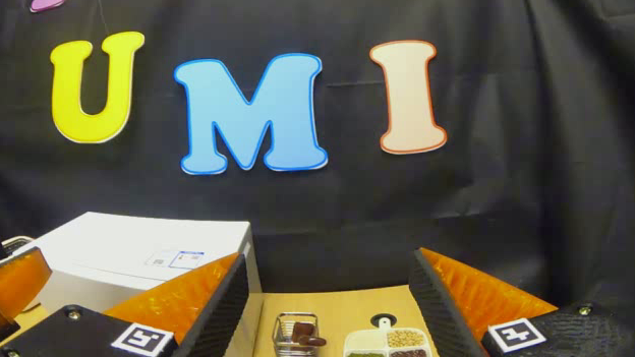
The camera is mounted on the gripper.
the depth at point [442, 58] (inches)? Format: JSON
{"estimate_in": 28.2}
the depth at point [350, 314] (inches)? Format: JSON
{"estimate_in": 26.6}
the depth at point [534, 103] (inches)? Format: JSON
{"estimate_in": 26.7}
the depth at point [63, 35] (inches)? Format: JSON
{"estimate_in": 23.5}
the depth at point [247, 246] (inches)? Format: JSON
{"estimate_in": 25.3}
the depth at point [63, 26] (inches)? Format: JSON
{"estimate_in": 23.3}
